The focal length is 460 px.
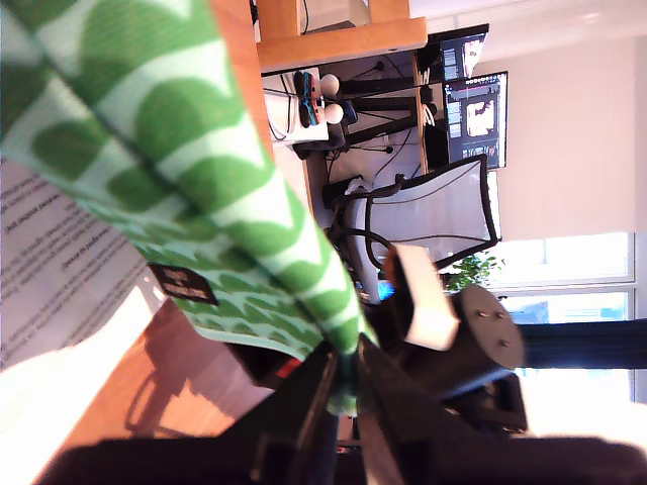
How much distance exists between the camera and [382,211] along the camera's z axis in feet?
7.126

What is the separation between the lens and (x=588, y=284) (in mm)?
3821

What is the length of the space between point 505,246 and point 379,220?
2.041m

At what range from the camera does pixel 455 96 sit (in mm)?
2907

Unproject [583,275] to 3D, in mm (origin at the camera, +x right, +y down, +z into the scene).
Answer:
(2105, 227, 3823)

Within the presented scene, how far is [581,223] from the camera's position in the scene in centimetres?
349.5

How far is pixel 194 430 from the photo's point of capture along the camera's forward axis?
31.6 cm

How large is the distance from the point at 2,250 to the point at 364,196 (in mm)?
2009

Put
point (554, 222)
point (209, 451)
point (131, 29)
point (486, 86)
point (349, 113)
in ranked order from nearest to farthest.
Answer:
point (209, 451) < point (131, 29) < point (349, 113) < point (486, 86) < point (554, 222)

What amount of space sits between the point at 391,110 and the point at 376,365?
307.9 centimetres

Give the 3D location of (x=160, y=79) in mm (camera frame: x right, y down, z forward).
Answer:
(-32, -31, 85)

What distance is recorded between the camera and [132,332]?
0.265m

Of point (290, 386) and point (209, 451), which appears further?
point (290, 386)

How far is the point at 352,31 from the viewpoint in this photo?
1.792ft

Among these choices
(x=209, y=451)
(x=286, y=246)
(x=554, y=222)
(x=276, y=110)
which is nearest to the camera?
(x=209, y=451)

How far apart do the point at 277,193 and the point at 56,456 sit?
18.5cm

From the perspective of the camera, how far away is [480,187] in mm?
2007

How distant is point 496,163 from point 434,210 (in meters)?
1.196

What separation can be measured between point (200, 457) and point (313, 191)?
2886 mm

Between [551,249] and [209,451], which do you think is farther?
[551,249]

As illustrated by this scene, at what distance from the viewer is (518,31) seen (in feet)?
9.984

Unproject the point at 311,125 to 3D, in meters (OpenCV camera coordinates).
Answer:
(-0.070, -0.462, 1.727)
